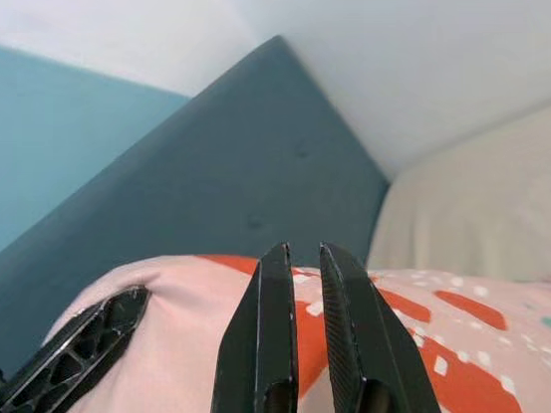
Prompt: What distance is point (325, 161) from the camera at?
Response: 842mm

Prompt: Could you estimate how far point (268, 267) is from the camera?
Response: 93mm

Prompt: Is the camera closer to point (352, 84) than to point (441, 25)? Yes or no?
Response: No

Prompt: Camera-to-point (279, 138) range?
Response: 786mm

